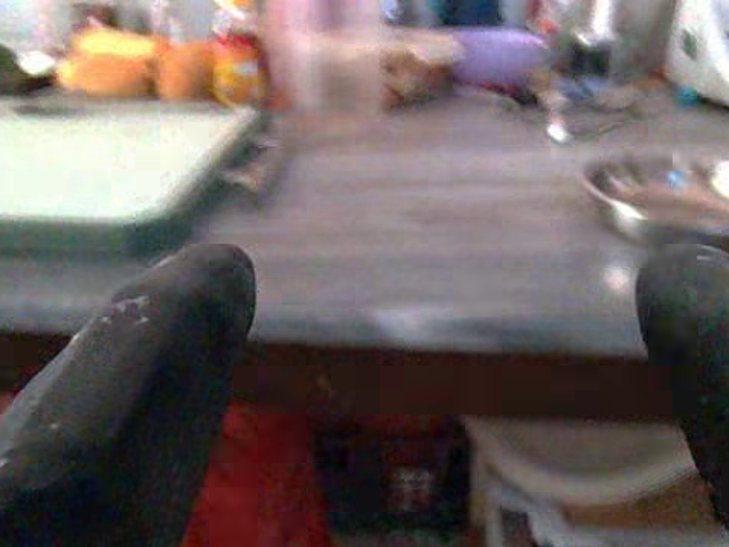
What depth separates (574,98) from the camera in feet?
2.152

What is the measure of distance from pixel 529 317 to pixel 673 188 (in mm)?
177

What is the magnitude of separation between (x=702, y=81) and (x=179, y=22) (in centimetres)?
60.4

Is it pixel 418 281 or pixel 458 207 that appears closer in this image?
pixel 418 281

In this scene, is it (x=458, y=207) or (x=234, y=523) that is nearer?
(x=458, y=207)

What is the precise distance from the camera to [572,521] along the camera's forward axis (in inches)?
27.88

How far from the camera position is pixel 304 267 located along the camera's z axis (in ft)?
1.101

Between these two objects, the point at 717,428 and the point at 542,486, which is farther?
the point at 542,486

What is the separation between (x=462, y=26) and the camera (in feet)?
2.635

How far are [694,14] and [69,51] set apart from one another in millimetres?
689

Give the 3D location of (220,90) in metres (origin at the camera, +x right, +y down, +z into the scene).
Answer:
(-0.135, -0.172, 0.585)

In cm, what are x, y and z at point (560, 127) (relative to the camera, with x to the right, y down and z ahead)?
(18.9, -14.0, 57.6)

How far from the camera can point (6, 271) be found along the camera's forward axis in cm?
32.2

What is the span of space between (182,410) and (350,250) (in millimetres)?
279

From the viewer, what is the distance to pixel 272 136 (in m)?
0.532

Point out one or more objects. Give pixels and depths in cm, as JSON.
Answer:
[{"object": "shiny metal bowl", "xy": [699, 192], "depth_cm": 38.7}]

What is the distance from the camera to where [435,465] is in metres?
0.913

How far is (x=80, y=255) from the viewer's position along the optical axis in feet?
1.068
